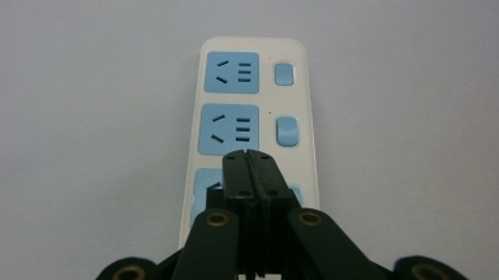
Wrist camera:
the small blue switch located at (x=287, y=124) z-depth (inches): 7
